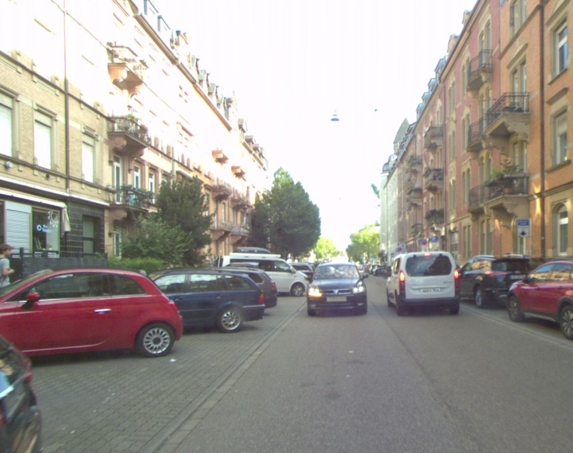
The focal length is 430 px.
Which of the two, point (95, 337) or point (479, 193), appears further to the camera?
point (479, 193)

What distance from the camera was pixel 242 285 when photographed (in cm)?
1025

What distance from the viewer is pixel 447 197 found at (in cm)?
3218

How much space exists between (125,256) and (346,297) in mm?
14060

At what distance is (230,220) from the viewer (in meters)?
46.4

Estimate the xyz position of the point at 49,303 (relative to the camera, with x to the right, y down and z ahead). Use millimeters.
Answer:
(-3991, 1364, 7878)

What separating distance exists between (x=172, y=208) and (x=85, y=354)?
17.9 m

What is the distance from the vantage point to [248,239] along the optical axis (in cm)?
4993

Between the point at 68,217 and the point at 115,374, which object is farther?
the point at 68,217

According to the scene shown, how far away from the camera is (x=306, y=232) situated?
51.7 metres

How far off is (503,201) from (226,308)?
13.4 m

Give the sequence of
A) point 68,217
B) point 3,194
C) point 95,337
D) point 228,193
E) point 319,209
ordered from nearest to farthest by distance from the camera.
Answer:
point 95,337
point 3,194
point 68,217
point 228,193
point 319,209

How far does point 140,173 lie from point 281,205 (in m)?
25.7

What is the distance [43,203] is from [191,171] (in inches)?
672

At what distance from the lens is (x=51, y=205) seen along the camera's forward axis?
19.0 m

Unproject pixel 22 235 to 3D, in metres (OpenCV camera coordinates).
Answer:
(-9.65, 0.46, 17.51)

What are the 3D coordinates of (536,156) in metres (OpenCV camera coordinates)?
(10.27, -2.87, 16.70)

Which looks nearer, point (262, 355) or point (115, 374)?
point (115, 374)

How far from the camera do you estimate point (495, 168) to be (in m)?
18.3

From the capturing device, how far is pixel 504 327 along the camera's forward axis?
955 centimetres

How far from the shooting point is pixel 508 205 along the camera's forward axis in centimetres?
1728

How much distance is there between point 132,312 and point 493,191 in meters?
17.3

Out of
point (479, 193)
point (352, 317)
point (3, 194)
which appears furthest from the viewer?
point (479, 193)
